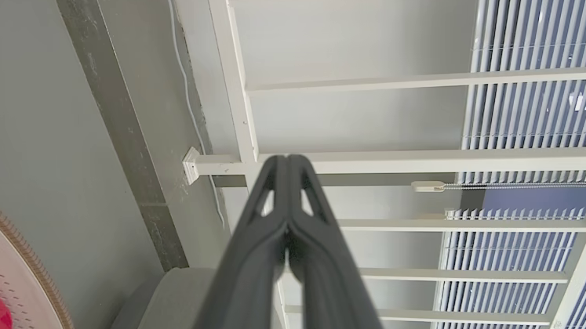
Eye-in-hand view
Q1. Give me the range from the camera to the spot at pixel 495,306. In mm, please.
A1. 1232 millimeters

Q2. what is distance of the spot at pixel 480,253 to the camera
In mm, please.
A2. 1132 millimeters

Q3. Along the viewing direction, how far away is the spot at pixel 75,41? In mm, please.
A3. 646 millimeters

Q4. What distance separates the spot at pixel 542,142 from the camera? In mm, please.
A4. 937 millimeters

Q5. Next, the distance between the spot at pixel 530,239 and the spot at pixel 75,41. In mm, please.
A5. 1199 millimeters

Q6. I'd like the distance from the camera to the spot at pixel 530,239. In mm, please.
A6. 1083 millimeters

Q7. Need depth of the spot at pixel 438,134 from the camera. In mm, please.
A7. 1116 millimeters

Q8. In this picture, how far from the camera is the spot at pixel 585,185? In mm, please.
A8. 997 millimeters

